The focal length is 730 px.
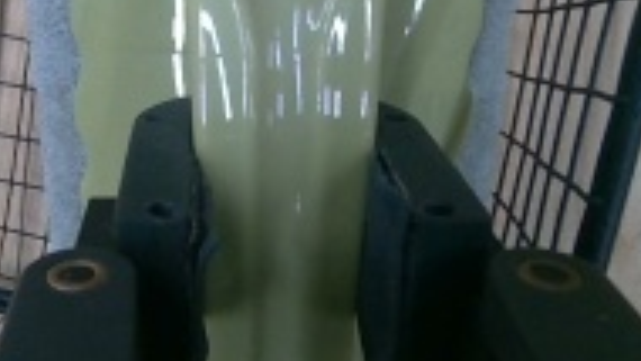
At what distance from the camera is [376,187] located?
8.9 centimetres

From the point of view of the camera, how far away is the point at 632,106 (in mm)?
95

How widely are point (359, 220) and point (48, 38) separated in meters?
0.069

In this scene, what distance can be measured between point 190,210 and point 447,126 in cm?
5.5

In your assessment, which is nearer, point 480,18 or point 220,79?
point 220,79

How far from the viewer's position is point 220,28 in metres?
0.085

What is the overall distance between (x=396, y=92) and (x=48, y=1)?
62 mm

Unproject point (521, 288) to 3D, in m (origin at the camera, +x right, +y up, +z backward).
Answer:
(0.019, -0.010, -0.076)

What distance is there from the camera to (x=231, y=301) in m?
0.092

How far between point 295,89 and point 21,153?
127mm

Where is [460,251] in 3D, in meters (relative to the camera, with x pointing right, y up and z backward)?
(0.014, -0.007, -0.081)

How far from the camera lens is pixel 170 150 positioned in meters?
0.088

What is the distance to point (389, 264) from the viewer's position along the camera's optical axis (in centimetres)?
8.5

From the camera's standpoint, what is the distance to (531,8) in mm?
173

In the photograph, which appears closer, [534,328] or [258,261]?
[534,328]

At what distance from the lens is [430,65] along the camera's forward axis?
115 millimetres

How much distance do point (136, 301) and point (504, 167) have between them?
129mm

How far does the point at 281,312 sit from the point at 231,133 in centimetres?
2.3

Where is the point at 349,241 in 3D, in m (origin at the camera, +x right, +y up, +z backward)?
(0.003, -0.007, -0.093)

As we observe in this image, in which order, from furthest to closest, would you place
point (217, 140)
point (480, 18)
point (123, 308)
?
1. point (480, 18)
2. point (217, 140)
3. point (123, 308)

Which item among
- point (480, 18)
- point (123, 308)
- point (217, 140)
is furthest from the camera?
point (480, 18)

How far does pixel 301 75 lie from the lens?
0.087 m
